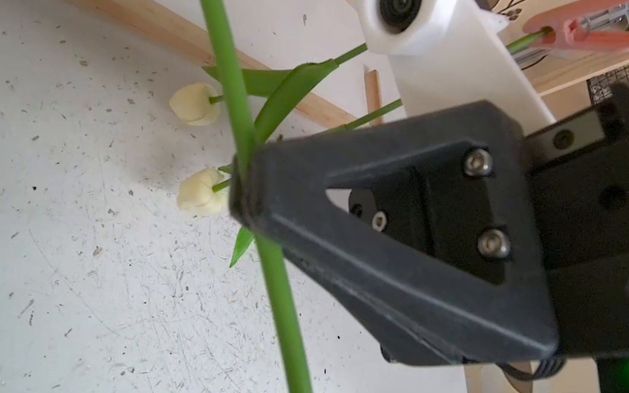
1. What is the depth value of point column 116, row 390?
Roughly 30.1cm.
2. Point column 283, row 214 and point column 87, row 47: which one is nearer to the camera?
Point column 283, row 214.
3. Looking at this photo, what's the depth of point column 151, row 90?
Roughly 38.1cm.
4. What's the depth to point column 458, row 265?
Roughly 10.2cm.
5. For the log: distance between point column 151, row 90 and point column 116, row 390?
Roughly 24.8cm.
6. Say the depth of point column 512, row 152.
Roughly 11.3cm.
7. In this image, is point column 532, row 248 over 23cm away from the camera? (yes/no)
No.
